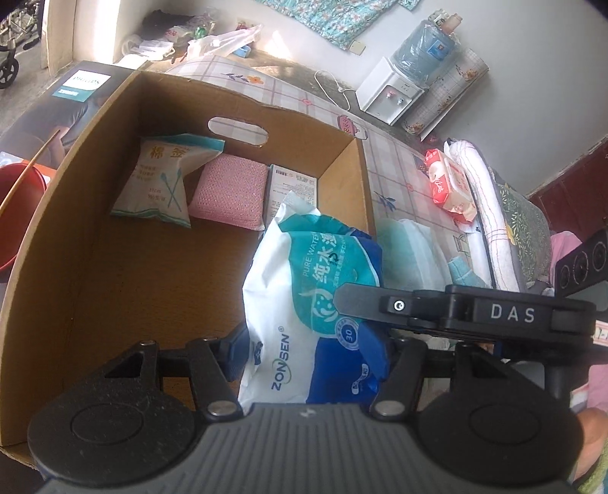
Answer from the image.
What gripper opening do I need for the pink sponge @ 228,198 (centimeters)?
Best guess: 8cm.
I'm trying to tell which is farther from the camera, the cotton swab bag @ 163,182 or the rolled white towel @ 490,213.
Looks like the rolled white towel.
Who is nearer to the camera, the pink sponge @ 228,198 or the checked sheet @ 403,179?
It's the pink sponge.
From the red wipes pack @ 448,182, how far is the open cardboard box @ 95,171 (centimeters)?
My estimate is 62cm.
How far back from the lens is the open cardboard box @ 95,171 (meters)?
0.20m or so.
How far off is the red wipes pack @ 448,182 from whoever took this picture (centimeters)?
Close to 55cm.
